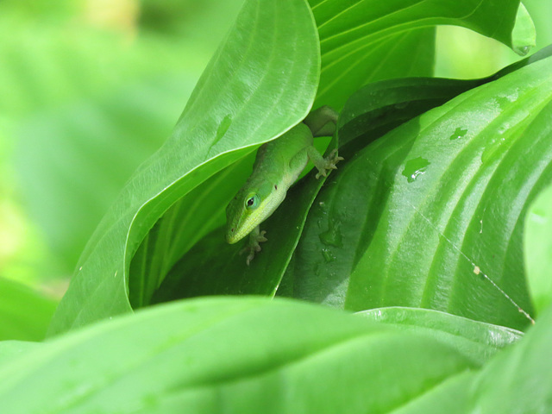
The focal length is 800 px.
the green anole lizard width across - 1.0 cm
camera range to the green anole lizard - 19.2 cm
